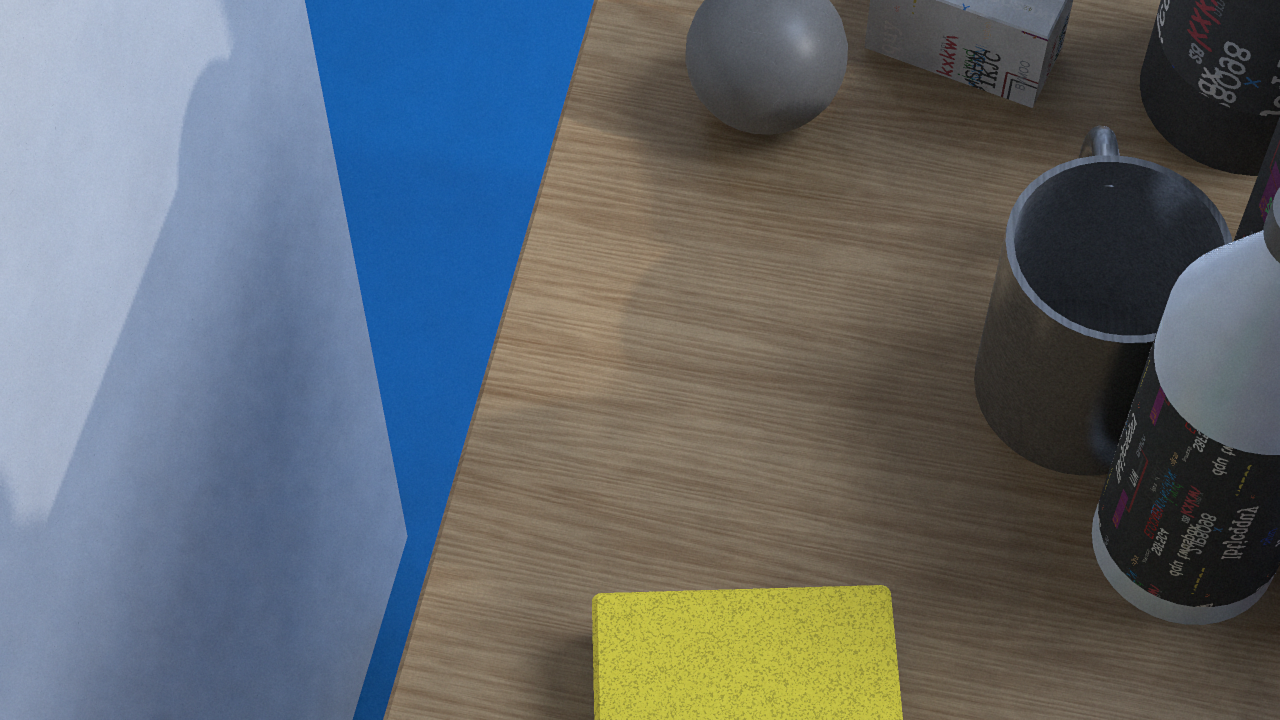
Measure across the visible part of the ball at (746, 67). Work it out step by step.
Real size ≈ 6.4 cm
Endpoints: (687, 67), (845, 67)
Apparent size = 845 - 687 = 158 px
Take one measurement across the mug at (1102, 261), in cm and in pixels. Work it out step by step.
Real size ≈ 12.1 cm
Endpoints: (1005, 442), (1155, 163)
Apparent size = √((1155 - 1005)² + (442 - 163)²) = 317 px
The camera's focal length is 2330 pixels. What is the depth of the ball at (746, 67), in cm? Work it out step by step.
Distance from the camera = focal length × real size / apparent size = 2330 × 6.4 / 158 = 94.4 cm
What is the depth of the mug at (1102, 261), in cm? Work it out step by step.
Distance from the camera = focal length × real size / apparent size = 2330 × 12.1 / 317 = 88.9 cm
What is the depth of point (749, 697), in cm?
80.8
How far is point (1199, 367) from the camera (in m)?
0.737
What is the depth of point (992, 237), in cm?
95.0
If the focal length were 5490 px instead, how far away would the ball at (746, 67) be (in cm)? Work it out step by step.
Distance from the camera = focal length × real size / apparent size = 5490 × 6.4 / 158 = 222.4 cm
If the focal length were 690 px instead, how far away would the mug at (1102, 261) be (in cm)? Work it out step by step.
Distance from the camera = focal length × real size / apparent size = 690 × 12.1 / 317 = 26.3 cm
